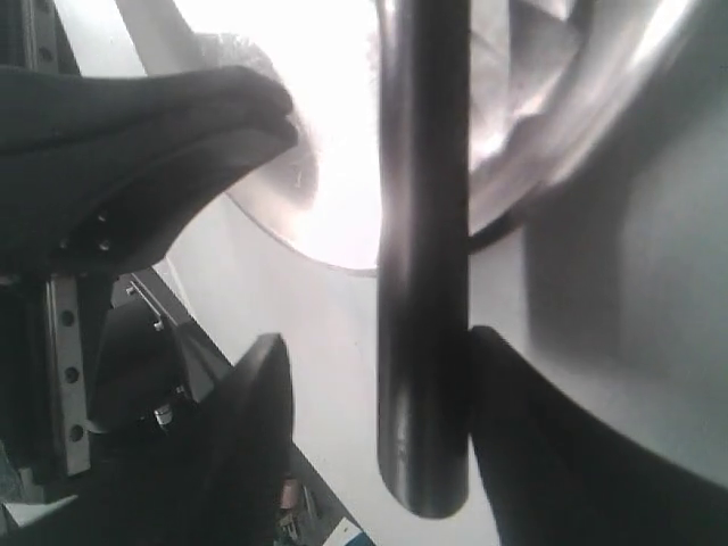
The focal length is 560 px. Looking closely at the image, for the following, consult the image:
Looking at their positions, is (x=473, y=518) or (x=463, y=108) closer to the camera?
(x=463, y=108)

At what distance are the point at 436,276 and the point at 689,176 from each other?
0.151 ft

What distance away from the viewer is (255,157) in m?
0.179

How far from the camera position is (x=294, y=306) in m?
0.266

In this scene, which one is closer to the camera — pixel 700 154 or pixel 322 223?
pixel 700 154

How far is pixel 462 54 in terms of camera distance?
0.104 metres

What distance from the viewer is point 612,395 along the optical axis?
125 mm

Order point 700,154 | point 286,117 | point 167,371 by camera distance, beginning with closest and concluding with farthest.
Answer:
point 700,154
point 286,117
point 167,371

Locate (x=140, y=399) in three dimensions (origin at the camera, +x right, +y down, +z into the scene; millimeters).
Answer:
(-190, 129, 482)

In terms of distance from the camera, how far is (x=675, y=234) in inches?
3.95

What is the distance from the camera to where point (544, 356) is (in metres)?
0.139

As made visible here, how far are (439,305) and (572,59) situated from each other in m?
0.050

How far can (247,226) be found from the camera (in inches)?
11.08

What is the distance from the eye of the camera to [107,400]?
462mm

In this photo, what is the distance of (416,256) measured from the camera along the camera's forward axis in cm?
10.7

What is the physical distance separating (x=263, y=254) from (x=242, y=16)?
0.382 feet

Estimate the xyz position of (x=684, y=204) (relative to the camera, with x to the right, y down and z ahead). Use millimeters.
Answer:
(55, -8, 97)

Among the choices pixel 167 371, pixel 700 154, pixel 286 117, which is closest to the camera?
pixel 700 154

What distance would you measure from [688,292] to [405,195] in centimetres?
5.4

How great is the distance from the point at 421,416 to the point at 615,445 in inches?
1.64

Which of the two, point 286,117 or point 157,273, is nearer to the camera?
point 286,117

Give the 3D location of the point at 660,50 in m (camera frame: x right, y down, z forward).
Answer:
(0.047, -0.031, 0.089)

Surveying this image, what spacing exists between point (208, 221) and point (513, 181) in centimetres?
24.4
